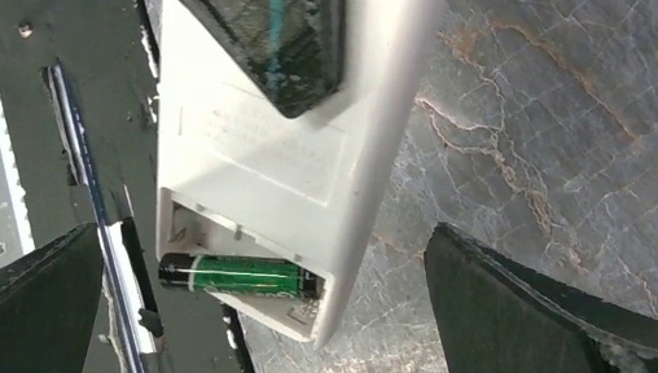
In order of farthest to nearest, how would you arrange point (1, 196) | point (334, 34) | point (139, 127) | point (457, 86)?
point (1, 196) → point (139, 127) → point (457, 86) → point (334, 34)

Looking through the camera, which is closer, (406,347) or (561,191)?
(561,191)

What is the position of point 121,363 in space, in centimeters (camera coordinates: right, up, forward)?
(-10.8, -9.1, 28.1)

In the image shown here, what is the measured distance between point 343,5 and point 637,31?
0.483 feet

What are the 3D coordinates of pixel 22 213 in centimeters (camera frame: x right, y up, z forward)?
(-18.0, -1.6, 31.2)

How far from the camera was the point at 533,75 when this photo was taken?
0.687 ft

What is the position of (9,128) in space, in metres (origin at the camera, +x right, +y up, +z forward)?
(-0.192, 0.035, 0.317)

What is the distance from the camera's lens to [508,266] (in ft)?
0.376

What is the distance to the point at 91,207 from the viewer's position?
29.0cm

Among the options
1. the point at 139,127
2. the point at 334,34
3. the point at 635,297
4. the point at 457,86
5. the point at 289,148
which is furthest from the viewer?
the point at 139,127

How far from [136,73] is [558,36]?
196mm

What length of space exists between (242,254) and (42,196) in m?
0.216

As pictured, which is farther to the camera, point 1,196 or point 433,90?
point 1,196

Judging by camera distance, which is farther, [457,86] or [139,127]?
[139,127]

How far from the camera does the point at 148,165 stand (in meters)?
0.279

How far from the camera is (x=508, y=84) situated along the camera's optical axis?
0.213 m

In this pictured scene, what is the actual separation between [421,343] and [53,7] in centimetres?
26.5

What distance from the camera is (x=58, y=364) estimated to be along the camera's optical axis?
0.113 m

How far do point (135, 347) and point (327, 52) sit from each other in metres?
0.237

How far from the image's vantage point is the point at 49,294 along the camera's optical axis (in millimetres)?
108

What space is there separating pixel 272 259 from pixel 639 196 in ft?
0.429

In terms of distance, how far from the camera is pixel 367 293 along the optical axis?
9.22 inches

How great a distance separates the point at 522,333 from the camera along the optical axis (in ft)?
0.318
